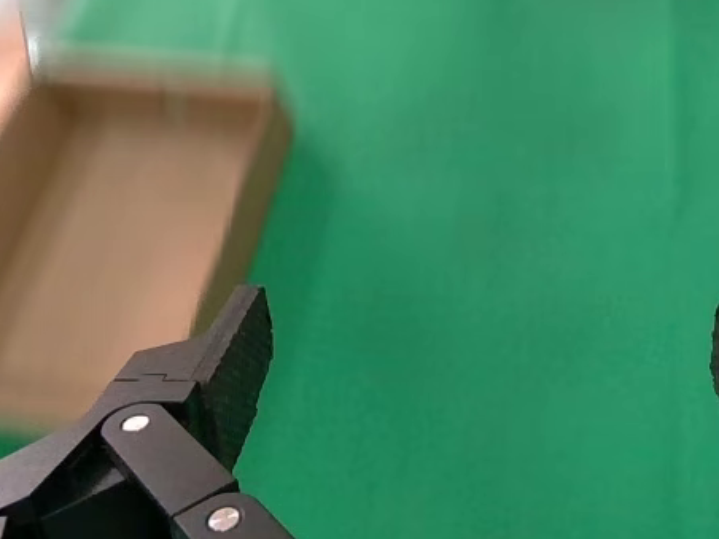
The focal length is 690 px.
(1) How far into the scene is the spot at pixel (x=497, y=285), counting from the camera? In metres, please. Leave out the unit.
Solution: 0.419
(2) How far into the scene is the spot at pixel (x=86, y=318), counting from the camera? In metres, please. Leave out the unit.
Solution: 0.460
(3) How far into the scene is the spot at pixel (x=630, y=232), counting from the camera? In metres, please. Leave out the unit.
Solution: 0.416
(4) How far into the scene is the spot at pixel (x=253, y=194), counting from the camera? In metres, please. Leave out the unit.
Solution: 0.454
